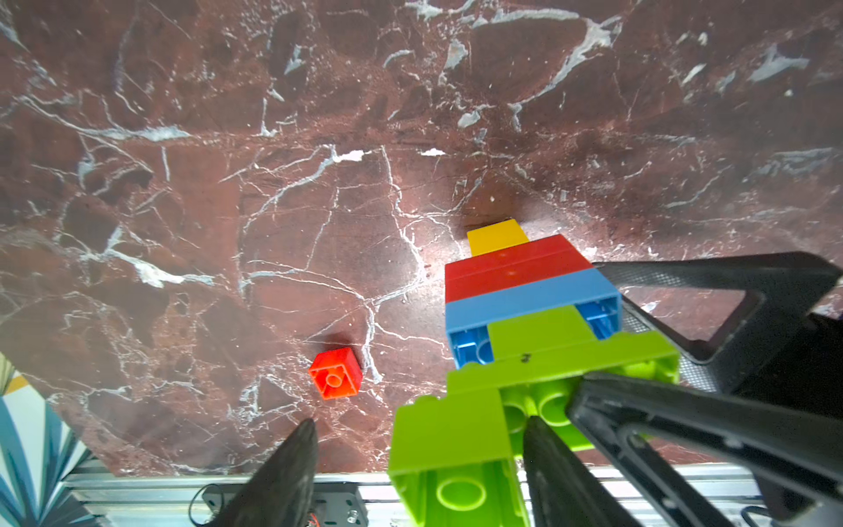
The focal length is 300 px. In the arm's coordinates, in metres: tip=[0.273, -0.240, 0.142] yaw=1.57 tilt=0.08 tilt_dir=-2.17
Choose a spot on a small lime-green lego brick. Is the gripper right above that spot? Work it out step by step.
Small lime-green lego brick: at (452, 473)
Where the gripper would land: (421, 430)
Gap right in the image ~ 0.009 m
Gap up in the image ~ 0.007 m (measured in the arm's xy plane; from this camera angle, the point appears below the landing spot)
Image right, in the arm's axes = (cos(yaw), sin(yaw)) = (cos(1.57), sin(1.57)) = (0.001, 1.000)
Image up, in the arm's axes = (-sin(yaw), cos(yaw)) = (-1.000, 0.001)
Move = gap right * image right + gap up * image up = 0.009 * (0.001, 1.000) + 0.007 * (-1.000, 0.001) = (-0.007, 0.009) m
Goal = tip + move = (0.273, -0.240) + (-0.007, 0.009) = (0.266, -0.231) m
Distance to move = sqrt((-0.007)**2 + 0.009**2) = 0.011 m
Lined up (within 0.02 m)? 0.011 < 0.02, so yes
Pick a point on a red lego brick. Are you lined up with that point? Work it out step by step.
Red lego brick: at (335, 368)
Where the gripper would land: (421, 430)
Gap right in the image ~ -0.078 m
Gap up in the image ~ -0.088 m (measured in the arm's xy plane; from this camera angle, the point appears above the landing spot)
Image right, in the arm's axes = (cos(yaw), sin(yaw)) = (cos(1.57), sin(1.57)) = (0.001, 1.000)
Image up, in the arm's axes = (-sin(yaw), cos(yaw)) = (-1.000, 0.001)
Move = gap right * image right + gap up * image up = -0.078 * (0.001, 1.000) + (-0.088) * (-1.000, 0.001) = (0.088, -0.078) m
Goal = tip + move = (0.273, -0.240) + (0.088, -0.078) = (0.361, -0.318) m
Distance to move = sqrt(0.088**2 + (-0.078)**2) = 0.118 m
Lined up (within 0.02 m)? 0.118 >= 0.02, so no
